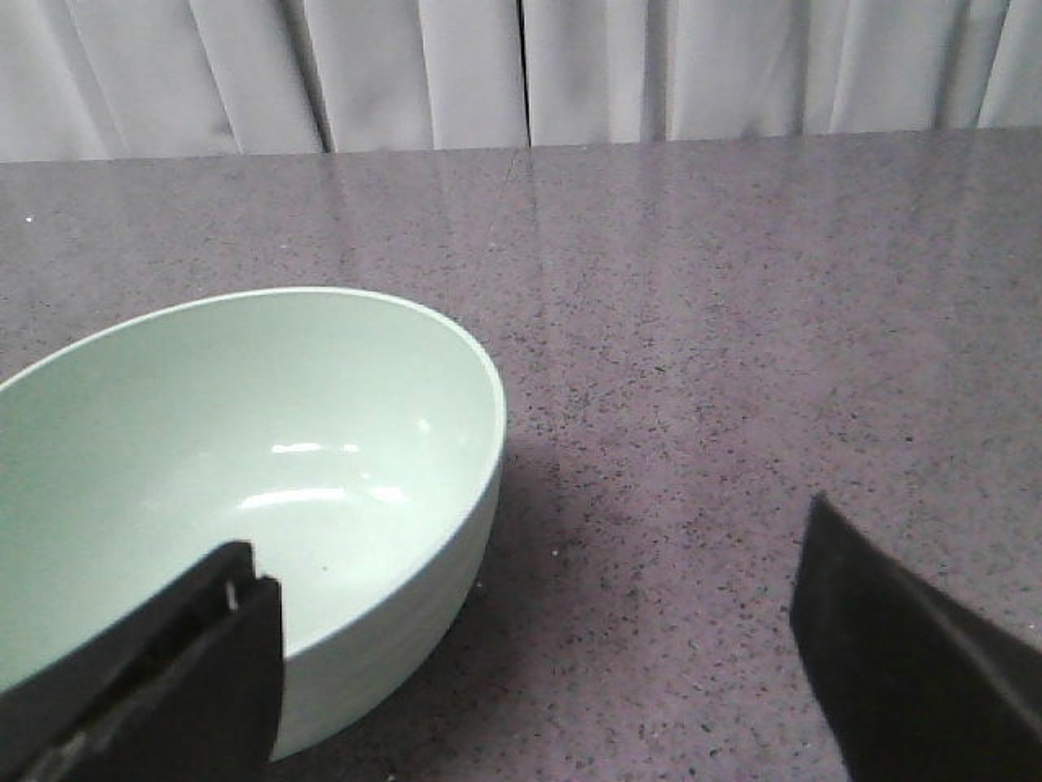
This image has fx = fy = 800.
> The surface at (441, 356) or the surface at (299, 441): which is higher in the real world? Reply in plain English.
Of the surface at (441, 356) and the surface at (299, 441), the surface at (441, 356) is higher.
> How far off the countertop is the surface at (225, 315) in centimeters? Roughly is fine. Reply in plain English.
Measured up from the countertop, the surface at (225, 315) is at 9 cm.
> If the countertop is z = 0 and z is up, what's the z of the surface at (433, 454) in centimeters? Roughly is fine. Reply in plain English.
The surface at (433, 454) is 4 cm above the countertop.
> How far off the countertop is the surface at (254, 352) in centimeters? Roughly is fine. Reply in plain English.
Measured up from the countertop, the surface at (254, 352) is at 8 cm.
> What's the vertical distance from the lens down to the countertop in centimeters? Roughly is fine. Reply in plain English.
The camera is 26 cm above the countertop.
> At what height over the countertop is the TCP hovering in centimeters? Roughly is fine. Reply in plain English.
To bring its tips level with the countertop, the hand must descend 17 cm.
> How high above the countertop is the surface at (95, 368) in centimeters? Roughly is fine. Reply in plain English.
Measured up from the countertop, the surface at (95, 368) is at 9 cm.
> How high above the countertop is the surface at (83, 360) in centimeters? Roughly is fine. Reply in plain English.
The surface at (83, 360) is 9 cm above the countertop.
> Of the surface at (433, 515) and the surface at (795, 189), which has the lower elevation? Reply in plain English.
The one that's lower is the surface at (795, 189).
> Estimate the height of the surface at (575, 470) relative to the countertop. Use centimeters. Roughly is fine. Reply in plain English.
Relative to the countertop, the height of the surface at (575, 470) is 0 cm.
